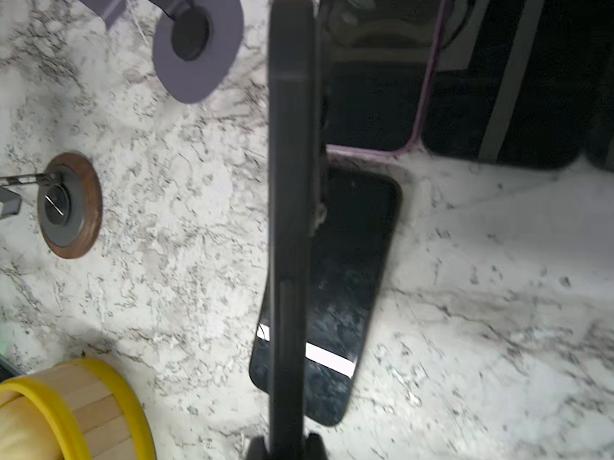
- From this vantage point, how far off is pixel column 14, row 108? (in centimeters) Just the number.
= 37.5
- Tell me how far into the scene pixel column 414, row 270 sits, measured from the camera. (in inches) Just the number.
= 8.2
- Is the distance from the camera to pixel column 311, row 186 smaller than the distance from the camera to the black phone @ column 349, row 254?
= Yep
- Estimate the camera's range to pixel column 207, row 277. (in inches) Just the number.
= 10.6
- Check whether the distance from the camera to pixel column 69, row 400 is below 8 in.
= Nope
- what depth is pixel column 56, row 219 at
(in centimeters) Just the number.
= 32.2
